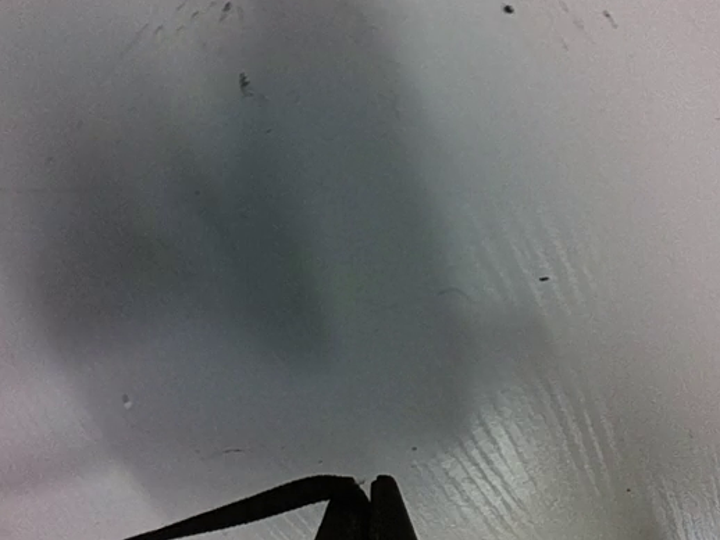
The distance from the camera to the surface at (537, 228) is 11.0 cm.
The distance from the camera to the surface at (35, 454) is 12.3 cm.
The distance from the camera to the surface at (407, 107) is 10.8 cm.
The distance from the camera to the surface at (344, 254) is 11.2 cm.
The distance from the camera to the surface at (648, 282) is 11.1 cm.
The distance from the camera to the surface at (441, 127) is 10.8 cm.
